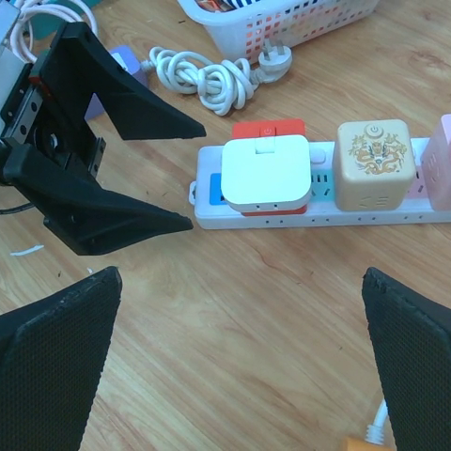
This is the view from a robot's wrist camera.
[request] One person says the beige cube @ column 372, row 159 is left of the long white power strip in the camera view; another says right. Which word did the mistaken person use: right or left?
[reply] left
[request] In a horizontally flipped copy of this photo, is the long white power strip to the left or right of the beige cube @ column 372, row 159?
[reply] right
